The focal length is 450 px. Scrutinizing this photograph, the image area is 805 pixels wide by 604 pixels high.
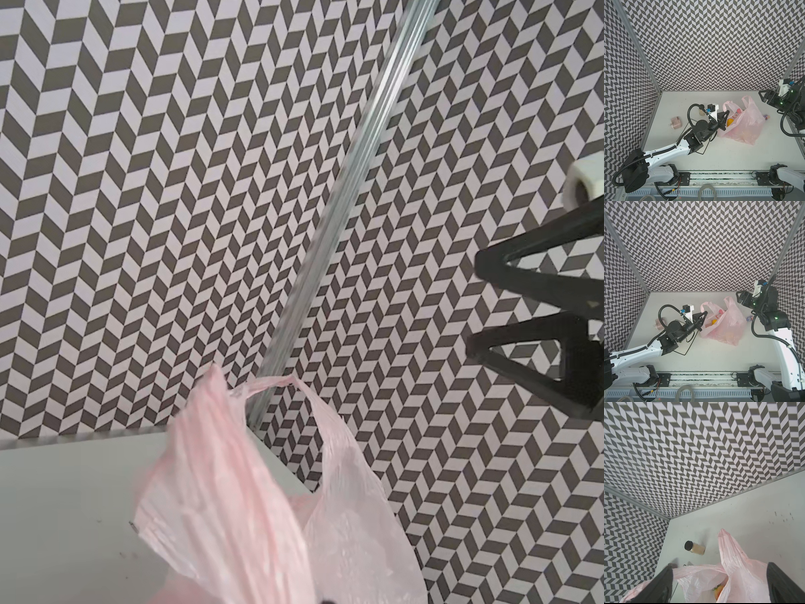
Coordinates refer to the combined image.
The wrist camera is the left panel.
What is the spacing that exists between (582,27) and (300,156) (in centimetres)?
37.3

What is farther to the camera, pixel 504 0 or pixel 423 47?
pixel 423 47

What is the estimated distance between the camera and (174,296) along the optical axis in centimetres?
64.3

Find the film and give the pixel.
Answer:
(236,541)

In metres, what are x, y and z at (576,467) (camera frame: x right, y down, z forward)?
(0.341, 0.195, 0.546)

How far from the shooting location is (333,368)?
770 mm

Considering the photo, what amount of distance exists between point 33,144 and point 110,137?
3.03 inches

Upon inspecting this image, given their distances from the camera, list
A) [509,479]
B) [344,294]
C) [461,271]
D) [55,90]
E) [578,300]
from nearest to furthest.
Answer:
[578,300]
[55,90]
[509,479]
[461,271]
[344,294]

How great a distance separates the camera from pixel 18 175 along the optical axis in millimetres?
456

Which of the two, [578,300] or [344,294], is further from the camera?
[344,294]

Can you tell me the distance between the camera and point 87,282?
54.6cm

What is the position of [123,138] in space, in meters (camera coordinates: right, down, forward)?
(-0.193, -0.162, 0.514)

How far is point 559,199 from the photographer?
59.7 cm

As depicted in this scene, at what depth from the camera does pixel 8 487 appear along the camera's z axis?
0.464 meters

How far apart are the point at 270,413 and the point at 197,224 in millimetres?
378

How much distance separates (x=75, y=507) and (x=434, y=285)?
55.0cm

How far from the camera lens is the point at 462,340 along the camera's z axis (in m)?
0.646

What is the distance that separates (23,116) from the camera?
44.1 centimetres
